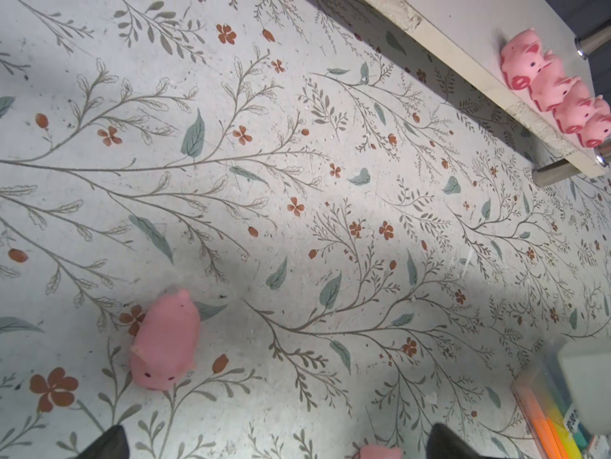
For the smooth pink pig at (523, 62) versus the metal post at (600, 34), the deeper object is the metal post.
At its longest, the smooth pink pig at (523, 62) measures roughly 1.7 in.
